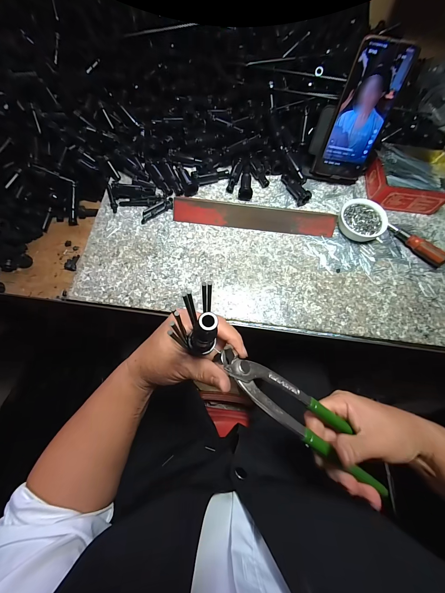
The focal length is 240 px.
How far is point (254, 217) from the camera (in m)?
0.384
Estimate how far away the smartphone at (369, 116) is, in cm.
37.1
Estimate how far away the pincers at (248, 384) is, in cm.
22.3
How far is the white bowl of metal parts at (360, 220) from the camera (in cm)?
39.7
